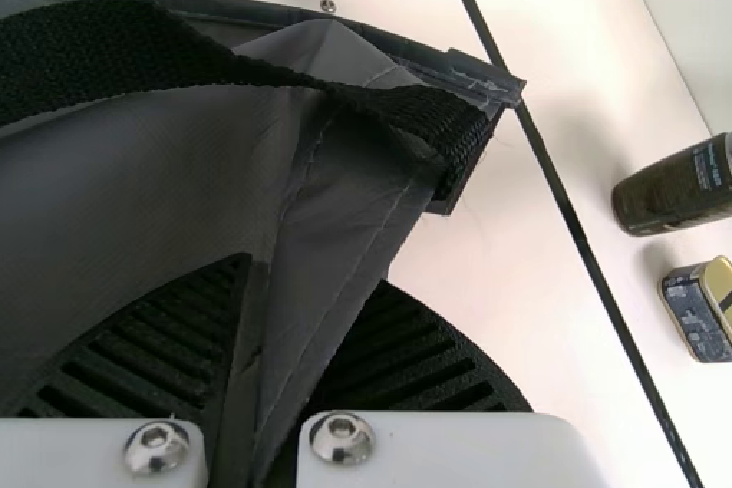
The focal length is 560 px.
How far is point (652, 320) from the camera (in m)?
0.547
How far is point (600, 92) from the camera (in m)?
0.619
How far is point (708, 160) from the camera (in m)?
0.483
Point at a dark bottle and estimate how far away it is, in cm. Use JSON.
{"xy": [724, 177], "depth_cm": 47.1}
